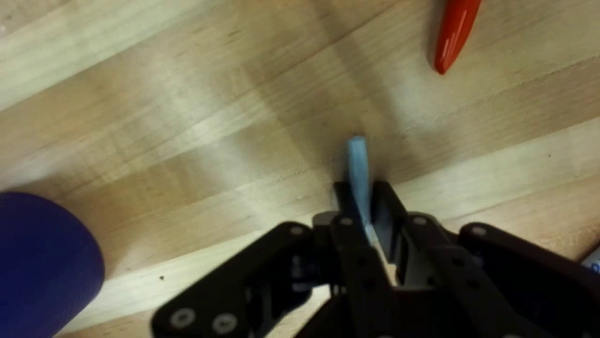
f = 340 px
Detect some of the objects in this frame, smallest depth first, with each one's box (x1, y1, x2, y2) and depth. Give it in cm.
1. red chili pepper: [434, 0, 481, 75], 13.2 cm
2. blue round object: [0, 192, 105, 338], 16.0 cm

